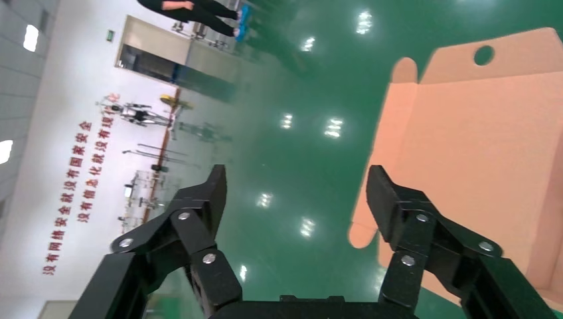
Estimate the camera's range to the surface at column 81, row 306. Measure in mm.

75 millimetres

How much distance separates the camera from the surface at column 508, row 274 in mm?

87 millimetres

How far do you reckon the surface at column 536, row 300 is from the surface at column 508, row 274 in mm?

9 millimetres

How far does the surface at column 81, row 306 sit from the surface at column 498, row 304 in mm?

116 millimetres

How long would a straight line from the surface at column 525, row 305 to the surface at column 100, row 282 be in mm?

118 millimetres

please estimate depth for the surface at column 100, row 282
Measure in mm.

83 millimetres

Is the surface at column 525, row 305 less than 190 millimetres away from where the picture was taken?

yep

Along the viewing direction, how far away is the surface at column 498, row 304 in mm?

83 millimetres

